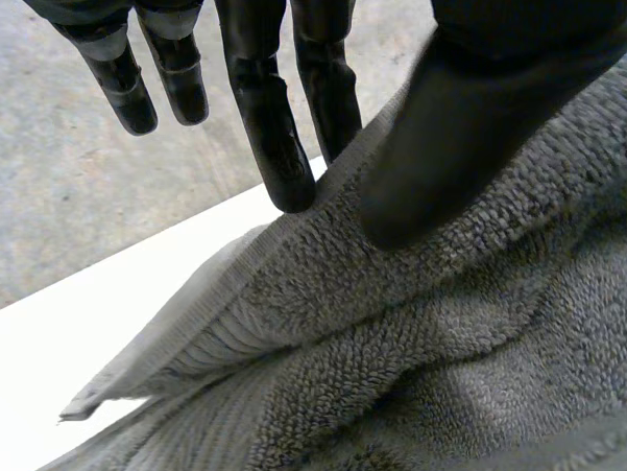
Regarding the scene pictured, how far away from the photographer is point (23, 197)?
541mm

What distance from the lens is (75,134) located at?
1.834 ft

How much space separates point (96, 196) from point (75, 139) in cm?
8.2

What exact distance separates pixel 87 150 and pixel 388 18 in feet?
1.900

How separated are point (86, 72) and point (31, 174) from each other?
157 mm

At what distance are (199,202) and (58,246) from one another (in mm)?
207

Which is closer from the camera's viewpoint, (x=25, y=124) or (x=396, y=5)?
(x=25, y=124)

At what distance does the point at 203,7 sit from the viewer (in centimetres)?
61.2

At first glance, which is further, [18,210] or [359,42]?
[359,42]

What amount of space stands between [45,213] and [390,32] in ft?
2.175

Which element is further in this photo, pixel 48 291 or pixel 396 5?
pixel 396 5

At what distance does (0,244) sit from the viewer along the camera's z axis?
0.537m

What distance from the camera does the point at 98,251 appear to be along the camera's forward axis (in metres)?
0.594

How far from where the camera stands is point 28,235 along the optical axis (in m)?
0.550

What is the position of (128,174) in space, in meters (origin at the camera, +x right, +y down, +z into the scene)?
(-0.271, -0.089, 0.599)

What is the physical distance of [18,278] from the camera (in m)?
0.552

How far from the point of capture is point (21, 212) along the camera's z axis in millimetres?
543

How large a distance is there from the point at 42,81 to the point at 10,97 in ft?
0.139

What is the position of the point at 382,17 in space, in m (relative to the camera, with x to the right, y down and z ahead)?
(0.129, -0.408, 0.762)

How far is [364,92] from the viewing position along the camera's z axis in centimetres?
77.0

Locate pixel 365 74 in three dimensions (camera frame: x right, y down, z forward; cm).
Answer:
(9.8, -30.1, 76.5)
